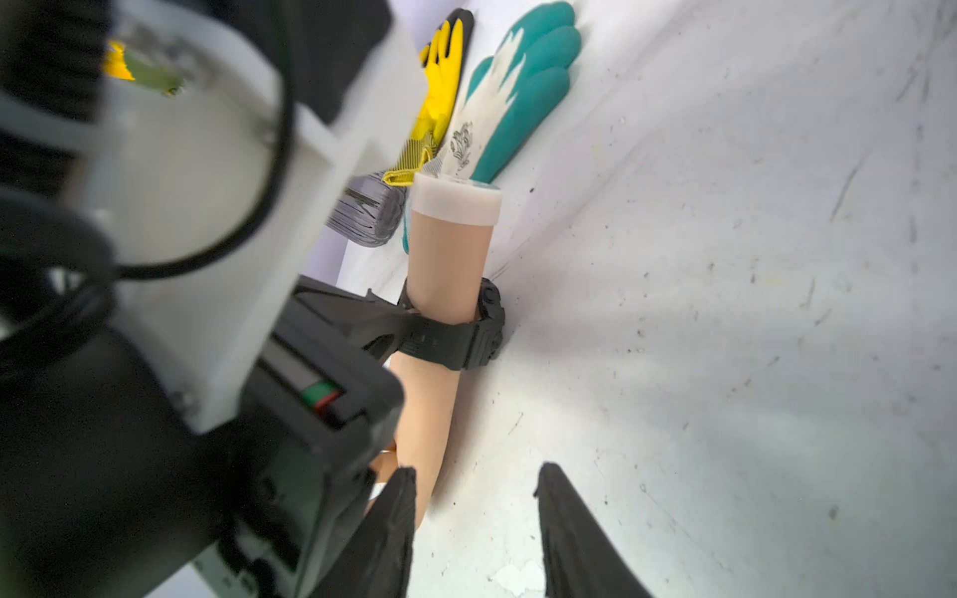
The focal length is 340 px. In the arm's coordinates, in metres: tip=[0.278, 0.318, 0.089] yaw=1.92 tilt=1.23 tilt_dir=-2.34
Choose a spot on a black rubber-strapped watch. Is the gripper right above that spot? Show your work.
Black rubber-strapped watch: at (463, 345)
Where the gripper would land: (474, 483)
Offset right in the image ≈ -0.054 m
Offset up in the image ≈ 0.066 m
Image right, in the arm's axes = (cos(yaw), sin(yaw)) = (cos(1.92), sin(1.92)) = (-0.342, 0.940)
Image up, in the arm's axes = (-sin(yaw), cos(yaw)) = (-0.940, -0.342)
Move = offset right × image right + offset up × image up = -0.054 × (-0.342, 0.940) + 0.066 × (-0.940, -0.342) = (-0.044, -0.073) m
New position = tip + move = (0.278, 0.318) + (-0.044, -0.073) = (0.234, 0.245) m
Length of the move = √((-0.044)² + (-0.073)²) = 0.085 m
Lined up (within 0.02 m)? 0.085 ≥ 0.02, so no
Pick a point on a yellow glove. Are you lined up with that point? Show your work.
Yellow glove: at (443, 55)
Where the gripper would land: (474, 483)
Offset right in the image ≈ -0.098 m
Offset up in the image ≈ 0.426 m
Image right, in the arm's axes = (cos(yaw), sin(yaw)) = (cos(1.92), sin(1.92)) = (-0.342, 0.940)
Image up, in the arm's axes = (-sin(yaw), cos(yaw)) = (-0.940, -0.342)
Move = offset right × image right + offset up × image up = -0.098 × (-0.342, 0.940) + 0.426 × (-0.940, -0.342) = (-0.367, -0.238) m
New position = tip + move = (0.278, 0.318) + (-0.367, -0.238) = (-0.089, 0.080) m
Length of the move = √((-0.367)² + (-0.238)²) = 0.437 m
Lined up (within 0.02 m)? 0.437 ≥ 0.02, so no
